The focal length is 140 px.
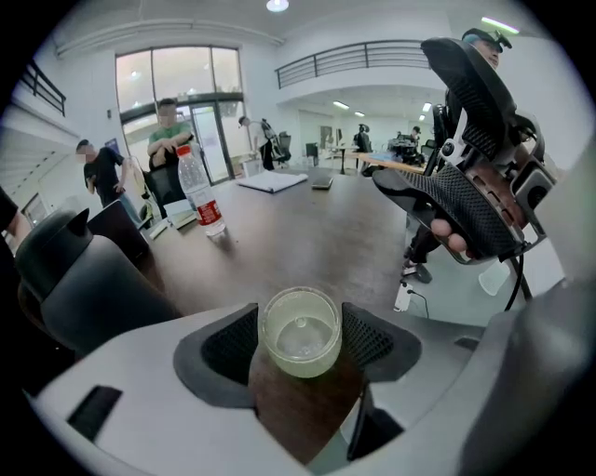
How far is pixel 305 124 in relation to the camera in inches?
176.92

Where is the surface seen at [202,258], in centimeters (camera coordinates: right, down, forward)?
(-21.3, 5.2, 27.1)

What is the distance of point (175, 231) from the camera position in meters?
0.378

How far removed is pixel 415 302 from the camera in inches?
6.39

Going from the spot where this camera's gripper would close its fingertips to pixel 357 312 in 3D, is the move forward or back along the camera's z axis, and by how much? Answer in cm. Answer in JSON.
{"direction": "back", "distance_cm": 3.8}

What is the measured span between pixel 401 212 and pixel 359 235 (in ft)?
0.643

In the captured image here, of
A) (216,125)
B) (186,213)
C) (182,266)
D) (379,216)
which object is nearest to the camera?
(182,266)

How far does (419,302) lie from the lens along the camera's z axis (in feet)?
0.528

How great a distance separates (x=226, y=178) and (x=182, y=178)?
4.443m

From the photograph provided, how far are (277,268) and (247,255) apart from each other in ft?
0.252

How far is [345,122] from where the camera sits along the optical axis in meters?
4.432

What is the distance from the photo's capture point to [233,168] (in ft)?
12.675

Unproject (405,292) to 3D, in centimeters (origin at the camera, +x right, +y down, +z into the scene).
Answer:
(16.3, 8.8, 17.9)

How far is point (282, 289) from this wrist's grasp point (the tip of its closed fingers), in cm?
10.8

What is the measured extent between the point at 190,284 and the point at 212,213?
0.564ft

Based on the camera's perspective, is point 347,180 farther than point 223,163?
No

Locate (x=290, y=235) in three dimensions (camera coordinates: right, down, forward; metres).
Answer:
(-0.022, 0.001, 0.312)

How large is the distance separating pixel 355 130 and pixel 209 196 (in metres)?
6.083

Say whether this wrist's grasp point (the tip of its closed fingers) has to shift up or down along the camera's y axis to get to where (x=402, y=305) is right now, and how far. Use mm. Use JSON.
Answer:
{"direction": "down", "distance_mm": 48}

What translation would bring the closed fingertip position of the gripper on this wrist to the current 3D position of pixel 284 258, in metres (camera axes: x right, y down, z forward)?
(-0.037, -0.009, 0.148)

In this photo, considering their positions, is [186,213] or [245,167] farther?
[245,167]

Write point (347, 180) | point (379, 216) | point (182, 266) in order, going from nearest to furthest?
point (182, 266) < point (379, 216) < point (347, 180)

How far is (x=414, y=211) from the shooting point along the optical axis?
9.4 cm

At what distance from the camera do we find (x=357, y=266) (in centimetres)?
23.1

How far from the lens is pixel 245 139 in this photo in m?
3.762

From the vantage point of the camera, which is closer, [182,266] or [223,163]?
[182,266]

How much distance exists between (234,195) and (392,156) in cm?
143.9
